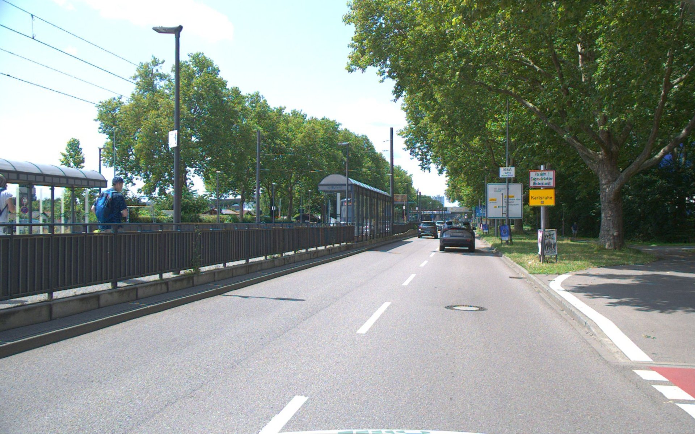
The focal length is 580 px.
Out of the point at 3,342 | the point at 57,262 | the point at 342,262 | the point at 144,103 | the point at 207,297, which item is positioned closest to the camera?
the point at 3,342

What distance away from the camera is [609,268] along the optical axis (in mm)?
19895

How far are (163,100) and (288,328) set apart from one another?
56649mm

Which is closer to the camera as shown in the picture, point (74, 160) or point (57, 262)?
point (57, 262)

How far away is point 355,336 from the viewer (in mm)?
7809

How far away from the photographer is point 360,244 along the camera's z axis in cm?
3000

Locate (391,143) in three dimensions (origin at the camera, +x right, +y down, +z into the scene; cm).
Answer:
(323, -561, 4921)

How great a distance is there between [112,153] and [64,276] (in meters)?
59.2

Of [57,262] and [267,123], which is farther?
[267,123]

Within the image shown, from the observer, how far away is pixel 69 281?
26.4 ft

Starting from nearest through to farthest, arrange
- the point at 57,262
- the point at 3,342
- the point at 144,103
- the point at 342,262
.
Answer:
the point at 3,342
the point at 57,262
the point at 342,262
the point at 144,103

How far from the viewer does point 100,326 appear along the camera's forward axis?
7.62 m

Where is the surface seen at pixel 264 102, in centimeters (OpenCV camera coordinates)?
(-1216, -1442, 7974)

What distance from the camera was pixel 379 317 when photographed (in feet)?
30.5

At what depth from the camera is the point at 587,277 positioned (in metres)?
15.9

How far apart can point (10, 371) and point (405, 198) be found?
184 feet

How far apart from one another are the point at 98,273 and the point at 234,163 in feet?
199

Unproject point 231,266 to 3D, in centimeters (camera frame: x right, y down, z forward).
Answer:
(-290, 120, 1389)

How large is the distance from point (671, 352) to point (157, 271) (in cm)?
801

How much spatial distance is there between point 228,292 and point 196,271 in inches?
29.4

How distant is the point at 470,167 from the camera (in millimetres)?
60291

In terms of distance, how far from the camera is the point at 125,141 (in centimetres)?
6047
